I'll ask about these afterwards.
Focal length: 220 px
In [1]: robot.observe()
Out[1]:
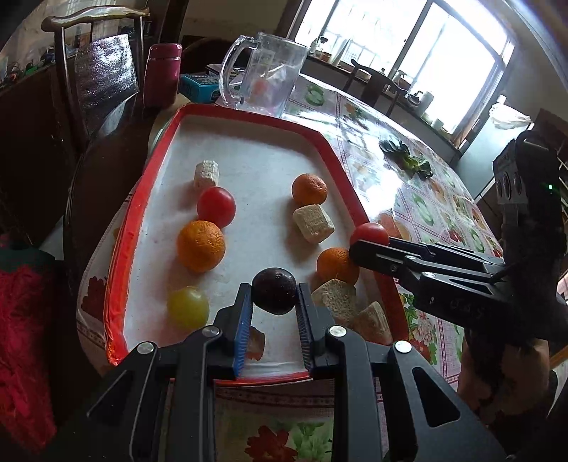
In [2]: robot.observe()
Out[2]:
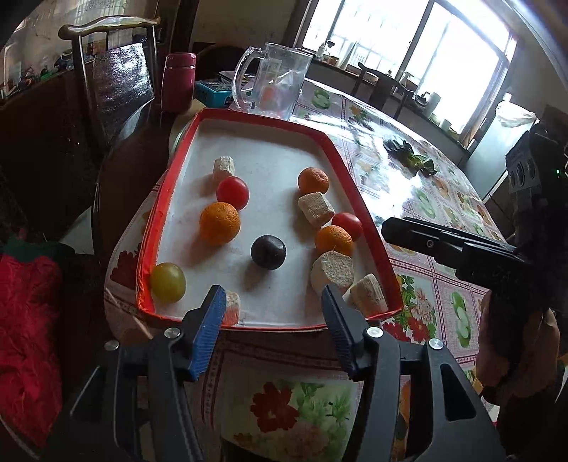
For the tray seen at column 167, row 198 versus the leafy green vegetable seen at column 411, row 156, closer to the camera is the tray.
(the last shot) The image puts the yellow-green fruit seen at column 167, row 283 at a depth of 0.129 metres.
